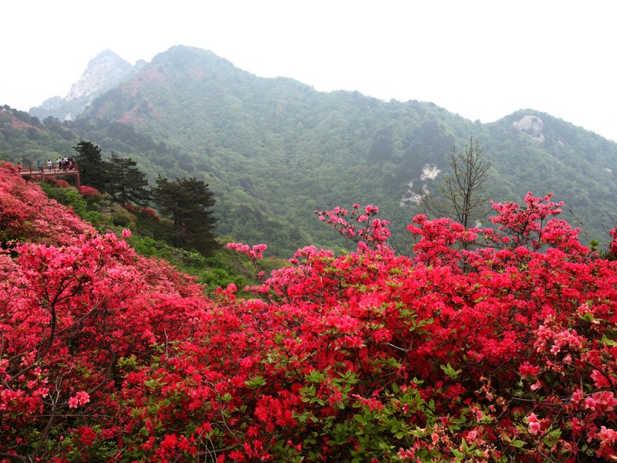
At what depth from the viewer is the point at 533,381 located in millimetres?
2637

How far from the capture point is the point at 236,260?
21.7 m

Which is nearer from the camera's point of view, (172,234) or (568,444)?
(568,444)

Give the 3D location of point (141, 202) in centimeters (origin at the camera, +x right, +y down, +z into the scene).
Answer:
(-1316, -228, 2531)

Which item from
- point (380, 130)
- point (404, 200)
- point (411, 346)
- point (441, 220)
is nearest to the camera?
point (411, 346)

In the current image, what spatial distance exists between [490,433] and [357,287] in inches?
79.9

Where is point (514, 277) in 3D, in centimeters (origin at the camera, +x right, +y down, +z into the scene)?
(237, 53, 383)

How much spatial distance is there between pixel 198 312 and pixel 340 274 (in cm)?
279

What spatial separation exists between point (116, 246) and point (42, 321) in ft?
5.37

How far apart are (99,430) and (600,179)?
264ft

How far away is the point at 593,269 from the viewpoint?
4231 millimetres

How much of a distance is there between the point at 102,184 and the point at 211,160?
4854 centimetres

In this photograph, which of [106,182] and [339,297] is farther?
[106,182]

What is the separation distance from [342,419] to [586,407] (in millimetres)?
1620

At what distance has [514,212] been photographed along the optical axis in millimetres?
7467

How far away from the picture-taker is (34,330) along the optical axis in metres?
4.22

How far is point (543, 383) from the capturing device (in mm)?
2386

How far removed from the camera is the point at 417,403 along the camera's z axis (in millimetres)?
2350

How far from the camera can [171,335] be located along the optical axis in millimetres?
5707

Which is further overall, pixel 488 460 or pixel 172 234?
pixel 172 234

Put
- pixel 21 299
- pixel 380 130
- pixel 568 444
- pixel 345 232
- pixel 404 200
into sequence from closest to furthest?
pixel 568 444 < pixel 21 299 < pixel 345 232 < pixel 404 200 < pixel 380 130

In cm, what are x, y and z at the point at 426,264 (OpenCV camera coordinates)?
(218, 60, 608)

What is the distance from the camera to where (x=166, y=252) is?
1596 centimetres
